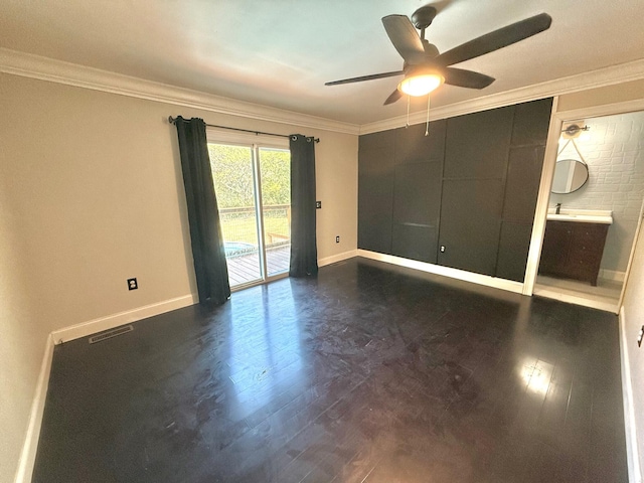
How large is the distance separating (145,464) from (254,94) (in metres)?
3.22

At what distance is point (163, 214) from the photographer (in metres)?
2.87

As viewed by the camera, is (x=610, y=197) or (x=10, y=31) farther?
(x=610, y=197)

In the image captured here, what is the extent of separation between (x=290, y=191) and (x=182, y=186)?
4.87 ft

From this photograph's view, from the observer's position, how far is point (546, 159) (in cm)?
297

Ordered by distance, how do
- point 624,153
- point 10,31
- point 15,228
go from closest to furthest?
point 10,31, point 15,228, point 624,153

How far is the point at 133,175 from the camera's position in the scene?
2.63m

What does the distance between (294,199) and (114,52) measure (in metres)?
2.39

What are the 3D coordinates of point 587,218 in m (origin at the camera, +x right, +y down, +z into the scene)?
(3.45, -0.29, 3.43)

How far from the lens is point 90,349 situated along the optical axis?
2.34m

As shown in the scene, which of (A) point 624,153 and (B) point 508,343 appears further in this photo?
(A) point 624,153

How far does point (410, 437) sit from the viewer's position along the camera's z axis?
150 centimetres

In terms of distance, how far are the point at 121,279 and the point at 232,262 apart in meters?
1.55

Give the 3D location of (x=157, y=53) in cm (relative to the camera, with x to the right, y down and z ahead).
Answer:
(-126, -143, 201)

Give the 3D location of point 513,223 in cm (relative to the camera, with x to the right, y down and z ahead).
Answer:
(241, -22, 331)

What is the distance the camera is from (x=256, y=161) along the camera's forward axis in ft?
11.6

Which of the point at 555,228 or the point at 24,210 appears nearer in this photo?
the point at 24,210

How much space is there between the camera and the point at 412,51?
1.46 meters

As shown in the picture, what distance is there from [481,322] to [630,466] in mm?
1426

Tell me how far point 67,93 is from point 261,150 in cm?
191

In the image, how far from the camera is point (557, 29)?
1790 millimetres

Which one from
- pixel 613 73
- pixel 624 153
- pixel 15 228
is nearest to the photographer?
pixel 15 228

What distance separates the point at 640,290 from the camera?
2.00 metres
